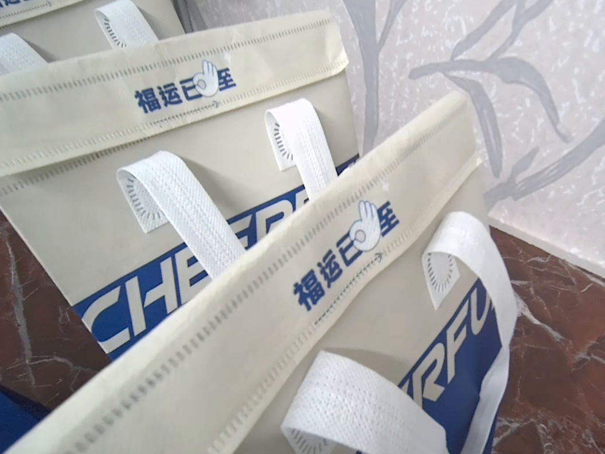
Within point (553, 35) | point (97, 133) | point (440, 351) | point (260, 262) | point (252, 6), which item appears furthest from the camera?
point (252, 6)

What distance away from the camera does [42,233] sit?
200 mm

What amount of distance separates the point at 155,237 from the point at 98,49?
212mm

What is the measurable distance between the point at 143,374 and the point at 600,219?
518 millimetres

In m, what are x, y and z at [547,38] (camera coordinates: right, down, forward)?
(0.257, -0.183, 0.385)

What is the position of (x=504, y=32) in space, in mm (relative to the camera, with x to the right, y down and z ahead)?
(223, -198, 413)

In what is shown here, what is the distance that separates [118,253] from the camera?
221 millimetres

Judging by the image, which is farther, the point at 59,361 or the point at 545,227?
the point at 545,227

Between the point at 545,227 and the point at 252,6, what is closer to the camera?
the point at 545,227

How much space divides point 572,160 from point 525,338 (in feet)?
0.69

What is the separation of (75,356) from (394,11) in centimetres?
50.0

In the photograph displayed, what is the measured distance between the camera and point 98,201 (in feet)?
0.69

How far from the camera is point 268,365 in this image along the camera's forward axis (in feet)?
0.37

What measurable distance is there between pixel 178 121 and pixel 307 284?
5.48 inches

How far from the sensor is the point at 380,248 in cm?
14.5

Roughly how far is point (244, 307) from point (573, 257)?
0.50 meters

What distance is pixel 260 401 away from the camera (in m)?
0.11

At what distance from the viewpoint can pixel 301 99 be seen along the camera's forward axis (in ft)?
0.81

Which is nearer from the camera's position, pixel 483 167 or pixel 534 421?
pixel 534 421

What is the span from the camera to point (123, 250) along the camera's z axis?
0.22 meters

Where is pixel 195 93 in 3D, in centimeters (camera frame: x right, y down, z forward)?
(-5.4, -6.4, 23.0)

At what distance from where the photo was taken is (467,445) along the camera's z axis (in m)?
0.20

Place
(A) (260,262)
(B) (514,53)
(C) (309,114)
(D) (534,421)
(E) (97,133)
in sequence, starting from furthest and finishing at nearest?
(B) (514,53) > (D) (534,421) > (C) (309,114) > (E) (97,133) > (A) (260,262)
